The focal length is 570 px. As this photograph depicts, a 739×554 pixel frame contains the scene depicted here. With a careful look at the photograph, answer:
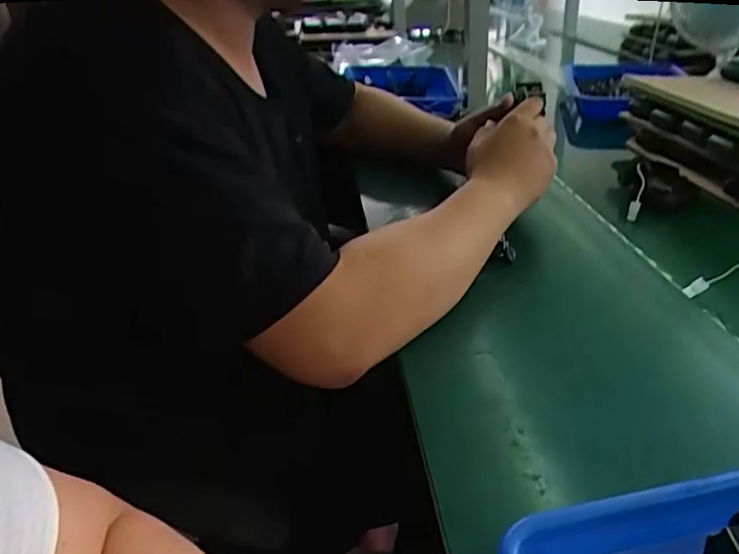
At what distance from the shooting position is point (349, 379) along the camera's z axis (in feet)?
1.529

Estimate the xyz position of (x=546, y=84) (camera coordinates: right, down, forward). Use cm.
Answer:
(77.7, -84.6, 243.9)

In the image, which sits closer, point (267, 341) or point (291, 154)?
point (267, 341)

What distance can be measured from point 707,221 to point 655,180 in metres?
0.091

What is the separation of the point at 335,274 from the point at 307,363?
7.7 centimetres

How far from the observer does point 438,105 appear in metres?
1.074

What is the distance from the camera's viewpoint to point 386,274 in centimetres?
43.9

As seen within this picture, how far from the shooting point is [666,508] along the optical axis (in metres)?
0.309

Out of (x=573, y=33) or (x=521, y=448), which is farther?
(x=573, y=33)

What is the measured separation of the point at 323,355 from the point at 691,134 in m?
0.681

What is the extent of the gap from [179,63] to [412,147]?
0.467 meters

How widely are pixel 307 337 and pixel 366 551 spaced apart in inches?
28.85

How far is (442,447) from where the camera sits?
0.435 m

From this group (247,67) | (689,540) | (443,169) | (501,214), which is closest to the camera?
(689,540)

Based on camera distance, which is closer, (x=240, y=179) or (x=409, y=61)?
(x=240, y=179)

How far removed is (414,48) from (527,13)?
56.5 centimetres

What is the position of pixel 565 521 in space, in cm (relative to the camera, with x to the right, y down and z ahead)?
(10.8, 13.5, 30.7)

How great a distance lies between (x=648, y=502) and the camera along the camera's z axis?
311 mm

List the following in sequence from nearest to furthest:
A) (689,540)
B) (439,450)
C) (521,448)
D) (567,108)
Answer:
(689,540)
(521,448)
(439,450)
(567,108)

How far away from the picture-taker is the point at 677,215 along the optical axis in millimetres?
723

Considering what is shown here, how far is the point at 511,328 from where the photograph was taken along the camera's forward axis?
589mm

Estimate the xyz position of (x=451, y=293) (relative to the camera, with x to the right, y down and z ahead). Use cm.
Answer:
(7.3, 1.5, 50.1)

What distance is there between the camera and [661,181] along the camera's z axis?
72.3 centimetres
